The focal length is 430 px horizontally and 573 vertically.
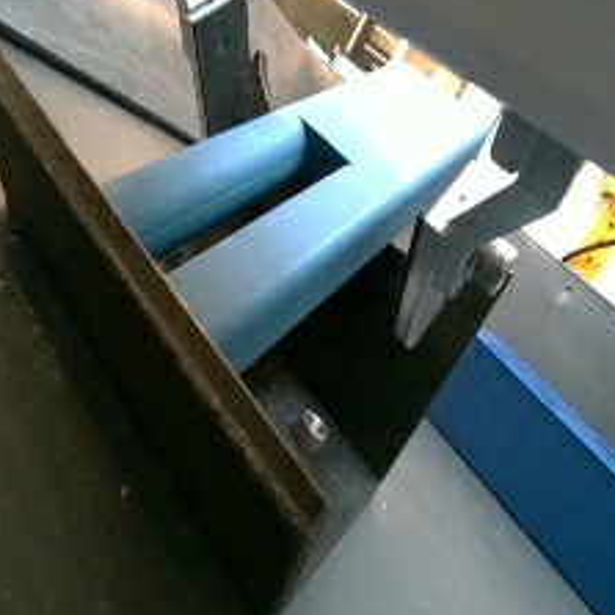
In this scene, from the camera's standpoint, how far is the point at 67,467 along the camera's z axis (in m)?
0.08

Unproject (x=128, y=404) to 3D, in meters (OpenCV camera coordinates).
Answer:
(-0.042, 0.017, 0.100)

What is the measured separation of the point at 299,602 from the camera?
10.0cm

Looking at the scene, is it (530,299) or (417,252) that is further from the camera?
(530,299)

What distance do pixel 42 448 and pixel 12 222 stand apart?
6.8 centimetres

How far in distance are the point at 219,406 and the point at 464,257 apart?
0.08m

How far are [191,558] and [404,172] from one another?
4.26 inches

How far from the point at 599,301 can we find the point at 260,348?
530 millimetres

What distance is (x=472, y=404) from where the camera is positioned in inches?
10.47

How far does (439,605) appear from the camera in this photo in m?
0.14

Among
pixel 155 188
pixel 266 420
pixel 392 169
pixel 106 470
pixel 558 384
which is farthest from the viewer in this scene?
pixel 558 384

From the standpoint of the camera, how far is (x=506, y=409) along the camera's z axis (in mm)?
257

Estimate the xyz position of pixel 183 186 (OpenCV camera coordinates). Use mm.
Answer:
(-34, -25, 115)

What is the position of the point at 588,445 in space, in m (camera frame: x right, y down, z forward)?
(0.152, 0.056, 0.238)

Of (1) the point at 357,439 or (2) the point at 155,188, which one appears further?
(1) the point at 357,439

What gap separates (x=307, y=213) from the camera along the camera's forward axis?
4.79 inches

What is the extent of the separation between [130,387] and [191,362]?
35 mm

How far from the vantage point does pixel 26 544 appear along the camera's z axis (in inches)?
2.70

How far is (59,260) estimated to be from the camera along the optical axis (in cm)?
9.8

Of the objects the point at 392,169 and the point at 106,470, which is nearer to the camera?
the point at 106,470

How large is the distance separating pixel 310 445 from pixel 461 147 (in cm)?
10.4

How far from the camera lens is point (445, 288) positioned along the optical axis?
121mm

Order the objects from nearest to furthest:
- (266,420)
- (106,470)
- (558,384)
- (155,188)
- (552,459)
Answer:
(266,420), (106,470), (155,188), (552,459), (558,384)
